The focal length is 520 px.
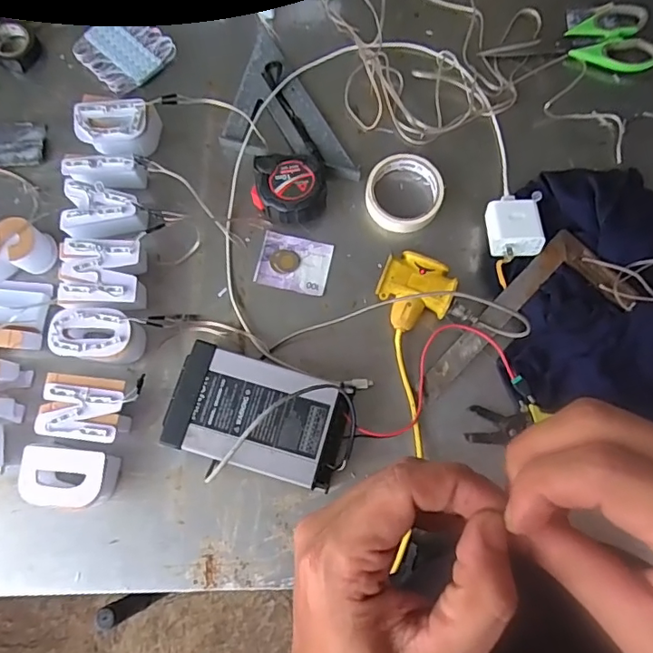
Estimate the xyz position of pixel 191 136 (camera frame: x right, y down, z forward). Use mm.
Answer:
(-171, -241, 659)

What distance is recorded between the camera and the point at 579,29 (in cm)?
69.7

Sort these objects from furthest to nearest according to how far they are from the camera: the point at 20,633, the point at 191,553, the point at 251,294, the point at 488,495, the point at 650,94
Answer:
the point at 20,633
the point at 650,94
the point at 251,294
the point at 191,553
the point at 488,495

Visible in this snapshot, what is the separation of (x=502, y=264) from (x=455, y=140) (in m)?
0.180

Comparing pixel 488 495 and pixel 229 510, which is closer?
pixel 488 495

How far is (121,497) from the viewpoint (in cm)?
56.0

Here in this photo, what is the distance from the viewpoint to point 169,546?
545mm

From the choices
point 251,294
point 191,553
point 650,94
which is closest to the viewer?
point 191,553

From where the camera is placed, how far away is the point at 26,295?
0.601m

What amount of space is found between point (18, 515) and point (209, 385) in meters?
0.252

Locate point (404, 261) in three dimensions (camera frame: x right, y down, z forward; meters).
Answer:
(0.086, -0.072, 0.576)

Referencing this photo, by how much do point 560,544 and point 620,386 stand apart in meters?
0.425

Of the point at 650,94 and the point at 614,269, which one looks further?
the point at 650,94

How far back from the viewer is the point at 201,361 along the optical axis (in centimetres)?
54.4

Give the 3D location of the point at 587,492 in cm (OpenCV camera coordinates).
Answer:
(8.3, 5.2, 16.5)

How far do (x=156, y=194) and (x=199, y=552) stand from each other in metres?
0.424

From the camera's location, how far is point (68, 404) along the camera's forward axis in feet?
1.744

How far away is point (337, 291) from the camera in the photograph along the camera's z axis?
610mm

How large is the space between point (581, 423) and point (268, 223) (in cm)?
49.8

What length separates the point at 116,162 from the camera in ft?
1.962

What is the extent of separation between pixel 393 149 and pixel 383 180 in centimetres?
4.8

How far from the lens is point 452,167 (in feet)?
2.147

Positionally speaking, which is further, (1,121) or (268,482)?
(1,121)
